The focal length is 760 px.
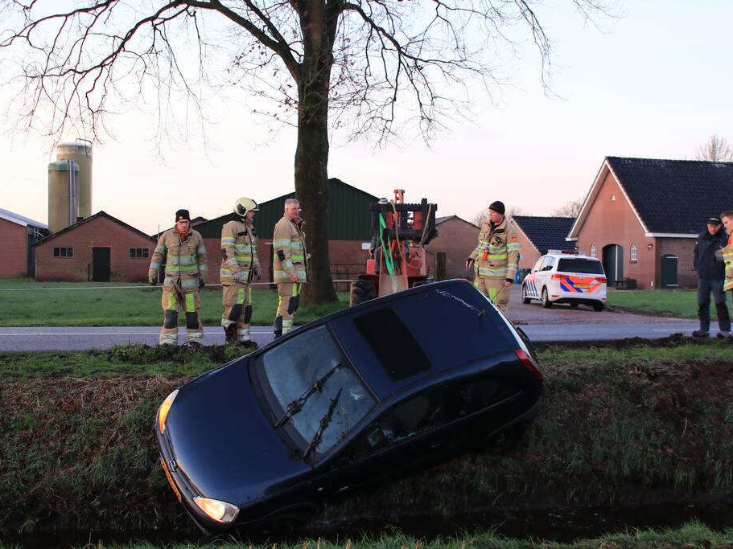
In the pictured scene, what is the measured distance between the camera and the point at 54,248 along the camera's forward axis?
5098cm

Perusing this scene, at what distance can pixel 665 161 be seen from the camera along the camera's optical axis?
40953 millimetres

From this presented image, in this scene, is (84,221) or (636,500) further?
(84,221)

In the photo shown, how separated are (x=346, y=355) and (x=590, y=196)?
40.1m

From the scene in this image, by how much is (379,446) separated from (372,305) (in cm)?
111

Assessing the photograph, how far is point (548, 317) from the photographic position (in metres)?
18.1

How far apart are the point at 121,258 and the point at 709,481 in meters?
49.2

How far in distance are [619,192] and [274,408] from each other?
37.7 m

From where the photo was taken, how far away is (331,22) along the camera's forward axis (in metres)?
17.1

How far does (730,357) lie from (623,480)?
9.06 feet

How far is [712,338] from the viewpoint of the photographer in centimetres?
1058

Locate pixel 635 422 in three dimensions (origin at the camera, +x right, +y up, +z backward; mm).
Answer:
(2459, -1355, -6915)

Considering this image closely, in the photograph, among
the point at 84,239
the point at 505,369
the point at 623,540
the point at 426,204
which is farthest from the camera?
the point at 84,239

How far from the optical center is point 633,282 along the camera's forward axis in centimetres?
3730

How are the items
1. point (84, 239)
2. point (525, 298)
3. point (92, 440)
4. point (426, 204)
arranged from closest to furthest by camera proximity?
point (92, 440)
point (426, 204)
point (525, 298)
point (84, 239)

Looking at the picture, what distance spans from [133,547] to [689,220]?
3729 cm

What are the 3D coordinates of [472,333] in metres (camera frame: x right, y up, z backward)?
(0.75, -0.41, -5.36)

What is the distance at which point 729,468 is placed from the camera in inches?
263

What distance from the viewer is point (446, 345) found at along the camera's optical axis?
525 cm

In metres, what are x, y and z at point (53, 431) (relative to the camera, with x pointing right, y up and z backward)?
(-2.63, -1.32, -6.47)

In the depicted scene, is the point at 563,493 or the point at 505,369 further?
the point at 563,493

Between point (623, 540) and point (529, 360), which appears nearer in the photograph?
point (623, 540)

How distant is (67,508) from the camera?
236 inches
